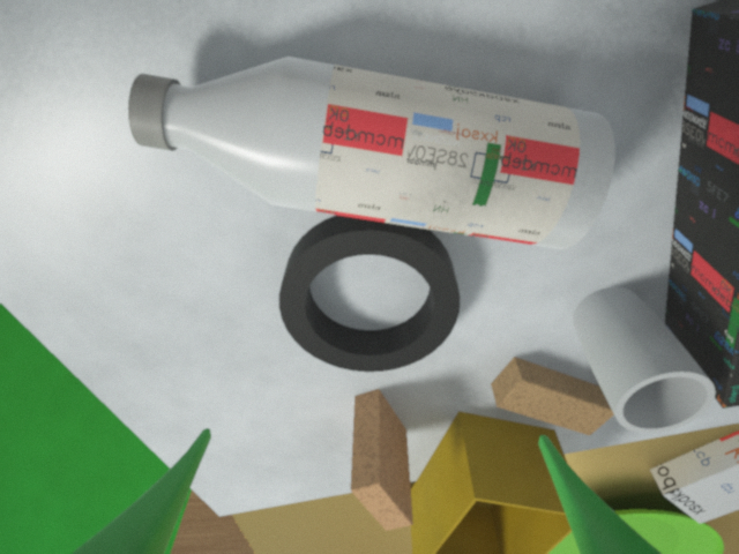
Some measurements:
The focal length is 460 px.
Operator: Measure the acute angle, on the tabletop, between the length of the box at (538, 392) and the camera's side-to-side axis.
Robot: 24 deg
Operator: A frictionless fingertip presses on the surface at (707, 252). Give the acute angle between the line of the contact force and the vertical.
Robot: 90 deg
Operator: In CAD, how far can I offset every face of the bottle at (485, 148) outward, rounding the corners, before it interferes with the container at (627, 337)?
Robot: 2.9 inches
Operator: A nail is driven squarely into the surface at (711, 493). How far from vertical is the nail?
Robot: 0 deg
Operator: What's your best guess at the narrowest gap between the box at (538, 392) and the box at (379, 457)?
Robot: 3.1 inches
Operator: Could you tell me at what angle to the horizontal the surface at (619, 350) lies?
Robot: 89 deg
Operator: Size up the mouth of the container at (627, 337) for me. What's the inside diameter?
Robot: 1.6 inches
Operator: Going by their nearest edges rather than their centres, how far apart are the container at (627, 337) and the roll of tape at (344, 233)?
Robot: 3.2 inches
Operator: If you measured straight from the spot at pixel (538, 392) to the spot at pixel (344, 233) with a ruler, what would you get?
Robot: 7.1 inches
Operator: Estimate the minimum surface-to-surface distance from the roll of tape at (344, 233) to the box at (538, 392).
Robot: 2.6 inches
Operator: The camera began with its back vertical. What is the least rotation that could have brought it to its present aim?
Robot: 55 deg
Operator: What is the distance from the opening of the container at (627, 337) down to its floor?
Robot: 2.8 inches
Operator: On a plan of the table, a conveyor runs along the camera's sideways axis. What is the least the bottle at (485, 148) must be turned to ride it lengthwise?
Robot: 10 deg
